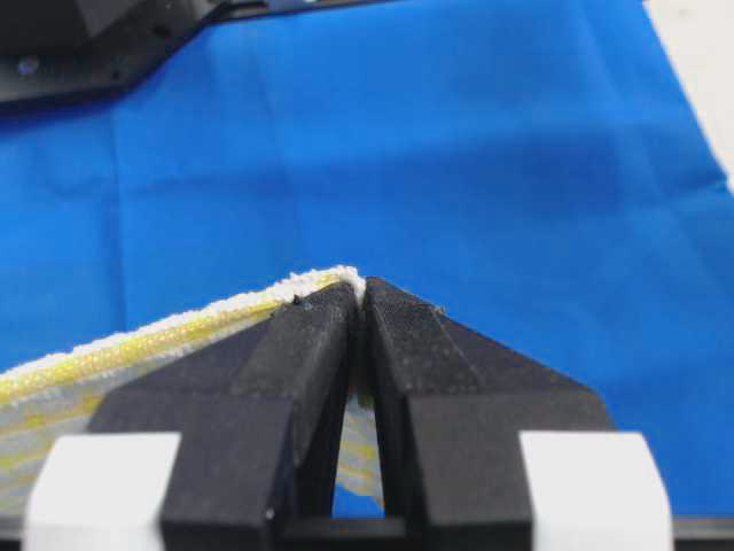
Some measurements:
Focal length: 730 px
Of point <159, 77> and point <131, 303>, the one farther from the camera is point <159, 77>.
Looking through the camera, point <338, 183> is about 0.361 m away.
Measured in 3D, the distance from point <159, 77> to point <131, 303> is 0.142 m.
Along the camera's viewing axis, point <516, 335> is 0.315 m out.
